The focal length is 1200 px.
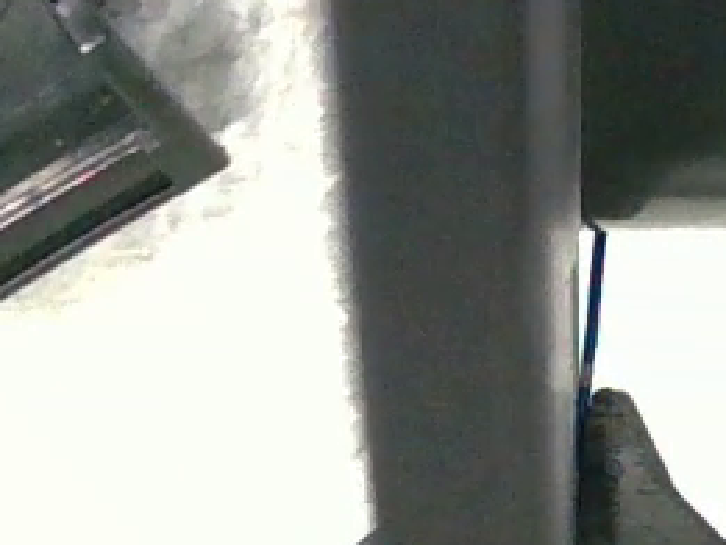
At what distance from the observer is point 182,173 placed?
345 millimetres

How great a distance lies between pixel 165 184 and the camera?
1.150 ft

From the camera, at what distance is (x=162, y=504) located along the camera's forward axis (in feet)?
1.312

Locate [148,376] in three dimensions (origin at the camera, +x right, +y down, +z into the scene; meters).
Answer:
(-0.063, 0.032, 0.392)

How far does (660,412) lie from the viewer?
0.395m

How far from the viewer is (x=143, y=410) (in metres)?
0.394

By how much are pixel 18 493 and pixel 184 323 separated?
7.3 centimetres

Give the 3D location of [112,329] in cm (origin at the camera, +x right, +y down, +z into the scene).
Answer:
(-7.3, 1.7, 38.9)

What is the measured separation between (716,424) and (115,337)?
0.195 meters

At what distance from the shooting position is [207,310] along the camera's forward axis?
38.8 centimetres

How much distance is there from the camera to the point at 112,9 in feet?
1.121

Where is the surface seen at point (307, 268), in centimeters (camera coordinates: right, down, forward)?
(-1.5, -0.1, 38.6)

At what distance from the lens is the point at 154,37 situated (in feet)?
1.226

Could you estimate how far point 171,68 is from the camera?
376 mm

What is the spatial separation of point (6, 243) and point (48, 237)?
0.010m
